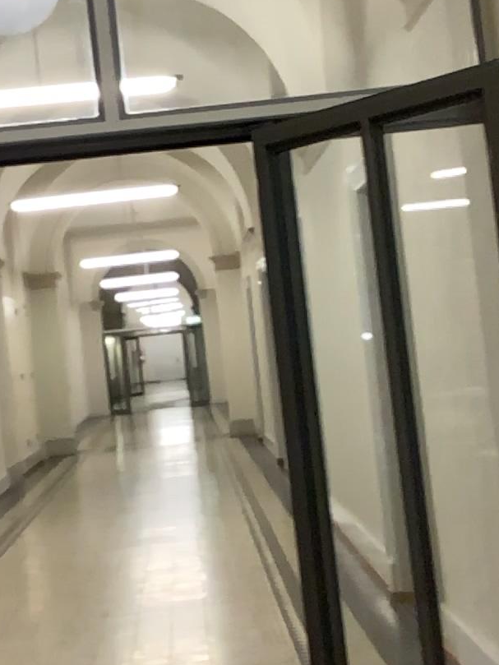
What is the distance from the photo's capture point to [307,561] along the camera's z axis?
3590 millimetres

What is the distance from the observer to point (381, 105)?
3.15m

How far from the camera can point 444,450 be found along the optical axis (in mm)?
4178

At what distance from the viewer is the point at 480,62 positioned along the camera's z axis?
3.03 m
